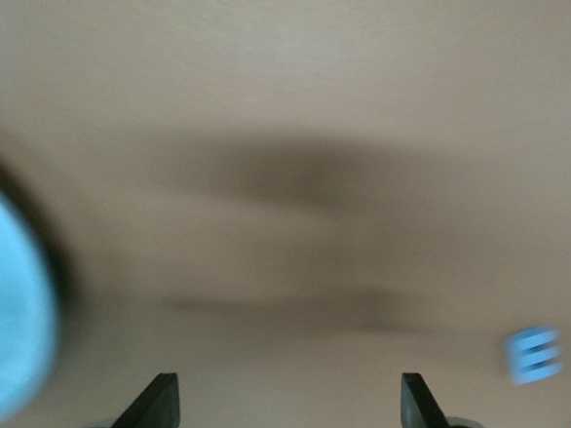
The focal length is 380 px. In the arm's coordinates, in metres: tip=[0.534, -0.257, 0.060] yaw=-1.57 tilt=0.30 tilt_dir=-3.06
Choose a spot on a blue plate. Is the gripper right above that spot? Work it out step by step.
Blue plate: at (19, 313)
Where the gripper would land: (294, 298)
Offset right in the image ≈ -0.154 m
Offset up in the image ≈ 0.005 m (measured parallel to the ground, though from here the point appears below the landing spot)
Image right, in the arm's axes = (cos(yaw), sin(yaw)) = (cos(-1.57), sin(-1.57)) = (0.001, -1.000)
Image up, in the arm's axes = (-sin(yaw), cos(yaw)) = (1.000, 0.001)
Move = offset right × image right + offset up × image up = -0.154 × (0.001, -1.000) + 0.005 × (1.000, 0.001) = (0.005, 0.154) m
Target = tip + move = (0.534, -0.257) + (0.005, 0.154) = (0.539, -0.103) m
Distance to move = √(0.005² + 0.154²) = 0.154 m
Lined up (within 0.02 m)? 0.154 ≥ 0.02, so no
